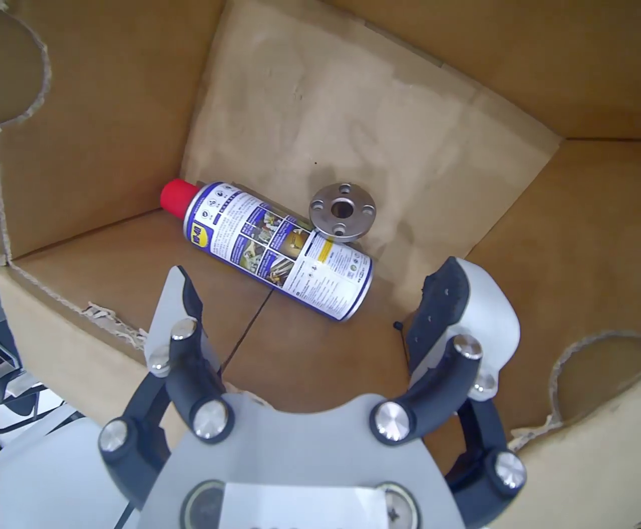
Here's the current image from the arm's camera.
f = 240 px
Q1. Let's figure out how wide the spray can near x=270, y=249 is. In centimeters, please. Number only.
A1. 5.9

Q2. longest dimension the spray can near x=270, y=249
In centimeters, please. Number only.
A2. 19.0

Q3. Guess how far the round metal flange near x=343, y=212 is from the lens. In centimeters, please. Number only.
A3. 20.4

